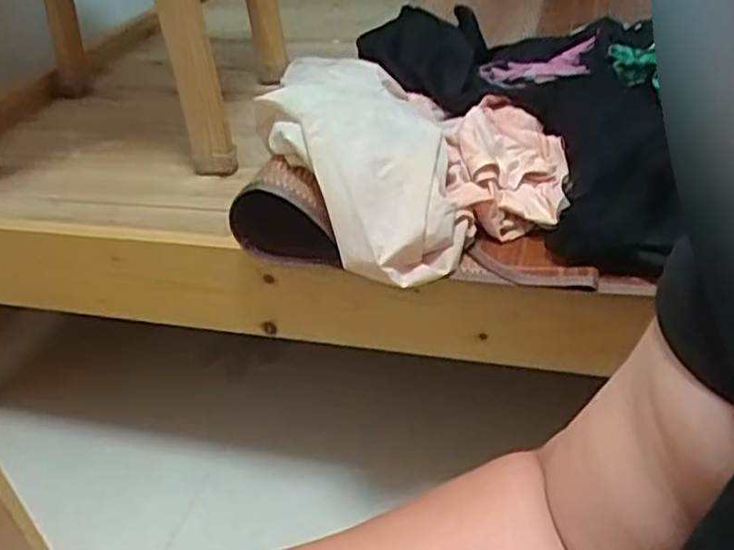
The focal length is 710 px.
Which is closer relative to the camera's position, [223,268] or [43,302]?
[223,268]

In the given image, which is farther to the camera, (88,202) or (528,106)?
(88,202)

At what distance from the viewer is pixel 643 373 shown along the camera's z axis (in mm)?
297

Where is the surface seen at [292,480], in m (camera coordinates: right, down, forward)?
(-0.116, 0.321, 1.117)

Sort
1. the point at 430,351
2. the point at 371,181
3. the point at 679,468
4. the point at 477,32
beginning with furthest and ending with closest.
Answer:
the point at 477,32, the point at 430,351, the point at 371,181, the point at 679,468

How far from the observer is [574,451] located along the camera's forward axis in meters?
0.34

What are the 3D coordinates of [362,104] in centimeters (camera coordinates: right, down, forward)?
(-0.5, -19.2, 80.2)

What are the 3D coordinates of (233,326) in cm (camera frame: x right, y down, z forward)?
(-16.7, 6.4, 89.2)

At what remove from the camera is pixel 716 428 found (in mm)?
260

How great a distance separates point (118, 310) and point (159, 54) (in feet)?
2.19

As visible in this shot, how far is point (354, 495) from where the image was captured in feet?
3.69

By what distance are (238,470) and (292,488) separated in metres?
0.09

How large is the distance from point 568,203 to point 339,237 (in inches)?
9.29

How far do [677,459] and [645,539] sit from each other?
0.136 ft

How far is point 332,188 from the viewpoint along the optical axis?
2.263 feet

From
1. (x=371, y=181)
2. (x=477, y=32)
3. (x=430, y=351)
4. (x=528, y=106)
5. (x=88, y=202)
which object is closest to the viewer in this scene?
(x=371, y=181)

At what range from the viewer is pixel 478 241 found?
0.76 meters

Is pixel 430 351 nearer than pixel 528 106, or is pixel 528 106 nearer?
pixel 430 351

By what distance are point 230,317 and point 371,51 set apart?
401mm

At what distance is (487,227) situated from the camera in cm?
76.8

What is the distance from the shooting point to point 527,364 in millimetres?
793

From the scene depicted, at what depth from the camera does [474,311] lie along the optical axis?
29.75 inches

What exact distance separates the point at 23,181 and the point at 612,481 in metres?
0.97
